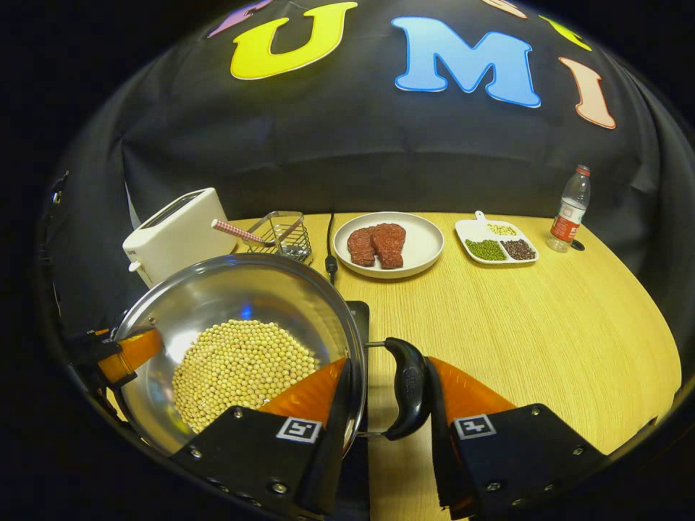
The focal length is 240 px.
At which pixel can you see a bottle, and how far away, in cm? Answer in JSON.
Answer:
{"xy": [570, 210], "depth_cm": 29.5}

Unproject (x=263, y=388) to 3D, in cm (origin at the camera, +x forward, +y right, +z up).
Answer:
(16.6, -7.8, -12.5)

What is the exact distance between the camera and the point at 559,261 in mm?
329

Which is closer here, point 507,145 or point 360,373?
point 360,373

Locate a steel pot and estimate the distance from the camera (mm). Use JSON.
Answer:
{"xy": [236, 289], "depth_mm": 238}

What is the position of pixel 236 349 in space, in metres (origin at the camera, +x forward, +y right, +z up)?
(0.202, -0.117, -0.100)

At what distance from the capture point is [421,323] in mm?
287

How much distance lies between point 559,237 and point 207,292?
62.8cm

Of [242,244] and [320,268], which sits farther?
[242,244]

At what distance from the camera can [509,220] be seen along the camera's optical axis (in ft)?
1.57

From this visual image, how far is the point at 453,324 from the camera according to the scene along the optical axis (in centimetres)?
27.5

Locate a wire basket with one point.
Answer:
[279, 234]

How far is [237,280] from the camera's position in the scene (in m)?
0.23

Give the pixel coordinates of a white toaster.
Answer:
(174,232)

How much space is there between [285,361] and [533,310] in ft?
1.12

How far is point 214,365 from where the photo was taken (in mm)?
185

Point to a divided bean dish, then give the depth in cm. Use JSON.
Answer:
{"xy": [496, 242], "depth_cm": 39.1}

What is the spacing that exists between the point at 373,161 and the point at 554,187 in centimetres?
48.5

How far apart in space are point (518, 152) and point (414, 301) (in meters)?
0.47

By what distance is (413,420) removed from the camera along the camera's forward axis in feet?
0.28

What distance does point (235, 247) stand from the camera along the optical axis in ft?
1.69

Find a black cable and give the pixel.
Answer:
(330, 247)

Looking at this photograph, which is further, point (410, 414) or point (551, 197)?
point (551, 197)
